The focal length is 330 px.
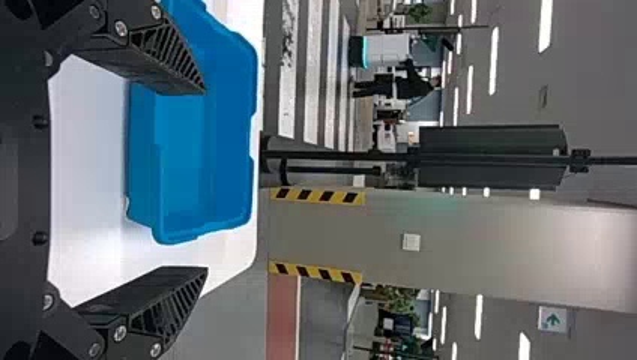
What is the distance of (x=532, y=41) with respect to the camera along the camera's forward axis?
4.542 m

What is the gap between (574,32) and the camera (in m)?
3.411

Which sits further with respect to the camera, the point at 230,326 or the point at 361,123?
the point at 361,123

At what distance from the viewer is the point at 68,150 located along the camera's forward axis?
13.63 inches

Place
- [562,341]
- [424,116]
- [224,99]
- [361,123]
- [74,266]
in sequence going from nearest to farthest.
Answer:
[74,266]
[224,99]
[562,341]
[361,123]
[424,116]

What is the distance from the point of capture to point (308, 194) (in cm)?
268.4

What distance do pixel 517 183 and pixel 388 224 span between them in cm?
101.2

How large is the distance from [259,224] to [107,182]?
2219mm

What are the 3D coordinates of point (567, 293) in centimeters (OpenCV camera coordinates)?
(167.3, 79.1, 222.1)

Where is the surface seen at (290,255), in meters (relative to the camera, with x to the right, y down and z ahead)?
(-0.272, 0.641, 2.702)

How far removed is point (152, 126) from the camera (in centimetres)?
38.1

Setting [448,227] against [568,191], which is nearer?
[448,227]

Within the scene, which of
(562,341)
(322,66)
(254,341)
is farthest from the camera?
(322,66)

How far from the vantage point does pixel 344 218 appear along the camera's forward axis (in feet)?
8.528

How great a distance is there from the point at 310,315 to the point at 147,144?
4228mm

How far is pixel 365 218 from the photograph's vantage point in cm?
256.1

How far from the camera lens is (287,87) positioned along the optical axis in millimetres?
3018

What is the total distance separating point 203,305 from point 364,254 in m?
1.219

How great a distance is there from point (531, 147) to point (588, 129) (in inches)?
78.64

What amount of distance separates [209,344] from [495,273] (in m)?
2.004

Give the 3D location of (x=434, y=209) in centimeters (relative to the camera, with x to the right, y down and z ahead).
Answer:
(83.2, 23.1, 243.8)

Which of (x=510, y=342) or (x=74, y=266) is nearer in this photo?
(x=74, y=266)

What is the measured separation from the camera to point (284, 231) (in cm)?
271.2
